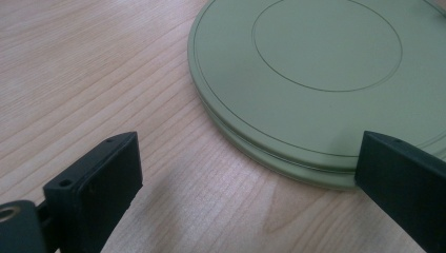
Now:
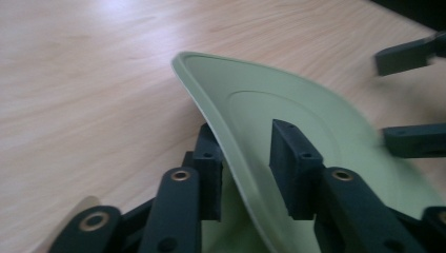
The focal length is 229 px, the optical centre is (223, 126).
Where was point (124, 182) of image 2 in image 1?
[135, 56]
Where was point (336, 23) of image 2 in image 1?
out of view
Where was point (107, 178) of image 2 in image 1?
[121, 54]
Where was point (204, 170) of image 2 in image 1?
on the gripper
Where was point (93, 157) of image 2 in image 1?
[107, 42]
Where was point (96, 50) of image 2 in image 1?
out of view
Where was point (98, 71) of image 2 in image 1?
out of view
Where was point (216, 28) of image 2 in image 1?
out of view
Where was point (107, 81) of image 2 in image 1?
out of view
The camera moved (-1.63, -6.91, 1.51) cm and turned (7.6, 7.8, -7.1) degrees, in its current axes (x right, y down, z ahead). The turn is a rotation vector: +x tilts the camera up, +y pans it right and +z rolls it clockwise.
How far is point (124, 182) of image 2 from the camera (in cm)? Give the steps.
Match in image 1: (135, 56)
Lens distortion: small
Corrected for the turn = (135, 56) rotated by (-7.6, -7.8, 7.1) degrees = (109, 72)
Parallax in y = 72 − 182 = -110 px
Pixels from centre = 72 − 126 = -54 px
Depth = (focal length × move down − pixels from centre × move ahead) ÷ parallax = (229 × (-6.91) − (-54) × 1.51) ÷ (-110) = (-1582.39 − (-81.54)) ÷ (-110) = -1500.85 ÷ (-110) = 13.6 cm
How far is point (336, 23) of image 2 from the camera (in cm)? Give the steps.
Match in image 1: out of view, so can't triangulate
Depth by eye ≈ 29.5 cm
